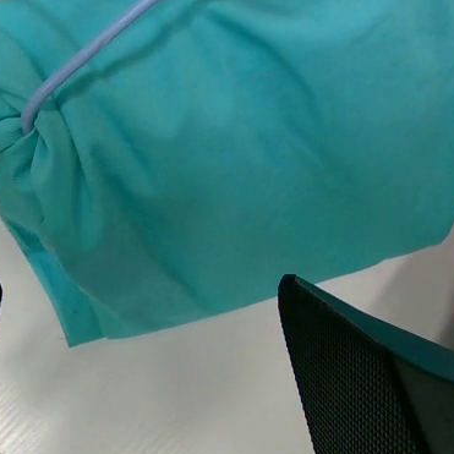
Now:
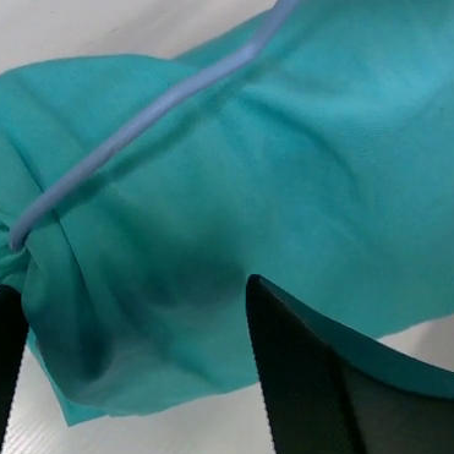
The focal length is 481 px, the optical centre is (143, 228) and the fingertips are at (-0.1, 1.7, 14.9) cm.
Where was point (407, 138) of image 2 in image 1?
[355, 60]
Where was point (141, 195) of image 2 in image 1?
[126, 92]
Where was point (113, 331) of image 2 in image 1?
[105, 215]
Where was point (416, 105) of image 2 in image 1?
[360, 29]
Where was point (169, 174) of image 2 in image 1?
[149, 76]
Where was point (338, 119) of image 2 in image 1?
[292, 36]
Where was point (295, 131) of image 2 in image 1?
[255, 46]
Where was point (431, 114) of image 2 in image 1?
[374, 39]
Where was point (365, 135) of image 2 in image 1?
[317, 53]
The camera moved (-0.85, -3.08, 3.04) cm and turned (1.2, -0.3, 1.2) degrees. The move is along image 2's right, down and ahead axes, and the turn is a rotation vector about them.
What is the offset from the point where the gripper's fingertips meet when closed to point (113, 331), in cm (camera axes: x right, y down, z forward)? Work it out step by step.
Same point in image 1: (105, 215)
Lens distortion: small
Corrected for the turn = (105, 215) rotated by (-1.2, 0.3, -1.2) degrees = (107, 226)
Shift in y = 226 − 331 = -105 px
Pixels from centre = 226 − 228 = -2 px
Depth = (focal length × move down − pixels from centre × move ahead) ÷ shift = (481 × (-3.08) − (-2) × 3.04) ÷ (-105) = (-1481.48 − (-6.08)) ÷ (-105) = -1475.4 ÷ (-105) = 14.1 cm
Right of the camera = (x − centre x) × depth ÷ focal length = (113 − 143) × 14.1 ÷ 481 = -0.9 cm
Down from the camera = (y − centre y) × depth ÷ focal length = (331 − 228) × 14.1 ÷ 481 = 3.0 cm
From the fingertips = (right, down, depth) − fingertips = (-0.9, 3.0, 14.1) − (-0.1, 1.7, 14.9) = (-0.8, 1.3, -0.8) cm
Between the fingers? yes
